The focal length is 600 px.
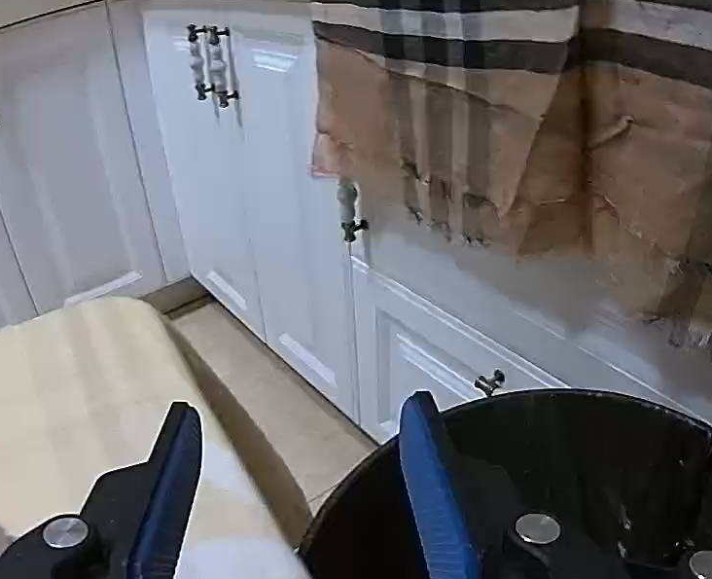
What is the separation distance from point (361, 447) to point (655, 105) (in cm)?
75.3

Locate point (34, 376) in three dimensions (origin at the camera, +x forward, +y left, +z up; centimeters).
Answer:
(26.4, 15.9, -4.5)

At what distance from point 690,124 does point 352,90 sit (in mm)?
314

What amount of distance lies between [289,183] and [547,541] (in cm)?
74.6

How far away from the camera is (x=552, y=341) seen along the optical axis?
536 millimetres

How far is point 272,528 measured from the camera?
19.7 centimetres

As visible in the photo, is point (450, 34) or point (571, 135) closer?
point (571, 135)

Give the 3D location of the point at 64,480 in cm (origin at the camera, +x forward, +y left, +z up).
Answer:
(21.3, 11.6, -7.9)

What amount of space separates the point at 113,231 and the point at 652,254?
1.059m

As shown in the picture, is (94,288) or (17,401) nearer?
(17,401)

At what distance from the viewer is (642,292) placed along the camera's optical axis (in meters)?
0.358

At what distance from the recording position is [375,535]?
0.319 metres

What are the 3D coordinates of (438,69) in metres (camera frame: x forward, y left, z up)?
(0.423, -0.064, 0.163)

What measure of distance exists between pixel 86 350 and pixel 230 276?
0.843 meters

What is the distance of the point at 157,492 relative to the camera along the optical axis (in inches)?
3.49

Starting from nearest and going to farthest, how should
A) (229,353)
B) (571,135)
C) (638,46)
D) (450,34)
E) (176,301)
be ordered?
(638,46) < (571,135) < (450,34) < (229,353) < (176,301)

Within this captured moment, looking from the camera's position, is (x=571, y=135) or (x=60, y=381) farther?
(x=571, y=135)

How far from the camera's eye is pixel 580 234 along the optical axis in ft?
1.343

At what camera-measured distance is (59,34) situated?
2.926 feet

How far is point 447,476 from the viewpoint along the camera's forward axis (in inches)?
3.74

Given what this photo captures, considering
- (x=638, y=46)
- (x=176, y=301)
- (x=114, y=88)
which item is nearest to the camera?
(x=638, y=46)

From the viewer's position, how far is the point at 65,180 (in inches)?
40.34

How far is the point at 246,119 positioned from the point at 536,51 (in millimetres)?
546
